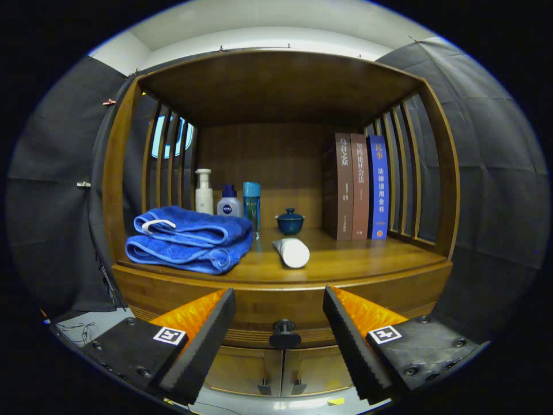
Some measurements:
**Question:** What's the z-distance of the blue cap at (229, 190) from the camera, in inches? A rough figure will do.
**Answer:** around 17 in

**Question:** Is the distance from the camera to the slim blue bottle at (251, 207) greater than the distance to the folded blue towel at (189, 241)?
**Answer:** yes

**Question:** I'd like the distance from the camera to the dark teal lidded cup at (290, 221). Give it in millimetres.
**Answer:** around 422 mm

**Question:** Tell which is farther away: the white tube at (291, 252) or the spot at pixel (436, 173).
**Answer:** the spot at pixel (436, 173)

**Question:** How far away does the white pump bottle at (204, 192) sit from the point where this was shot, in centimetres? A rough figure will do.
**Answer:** around 41 cm

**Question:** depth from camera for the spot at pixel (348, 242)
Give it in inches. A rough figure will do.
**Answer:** around 14 in

